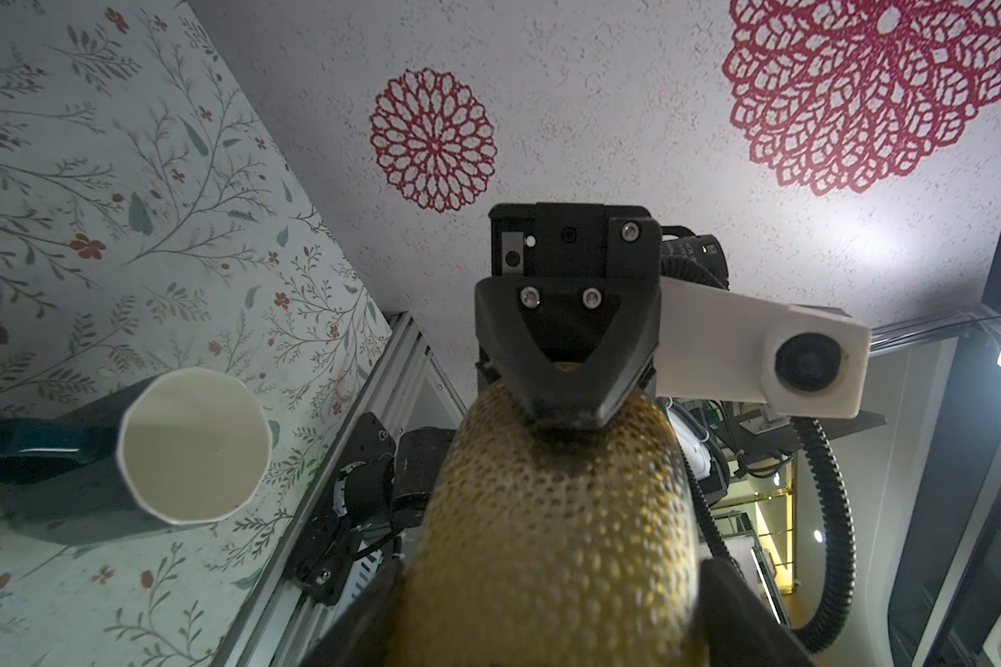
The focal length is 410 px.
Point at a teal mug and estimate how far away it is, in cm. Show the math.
Location: (130, 493)
Edge pixels: (121, 390), (146, 533)
Apparent size = sqrt((146 - 121)^2 + (533 - 390)^2) = 145 px
True size ≈ 7.1 cm
Distance = focal length * true size / apparent size = 410 * 7.1 / 145 = 20.1 cm
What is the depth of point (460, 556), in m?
0.075
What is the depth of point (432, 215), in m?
0.622
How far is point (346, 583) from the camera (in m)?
0.451
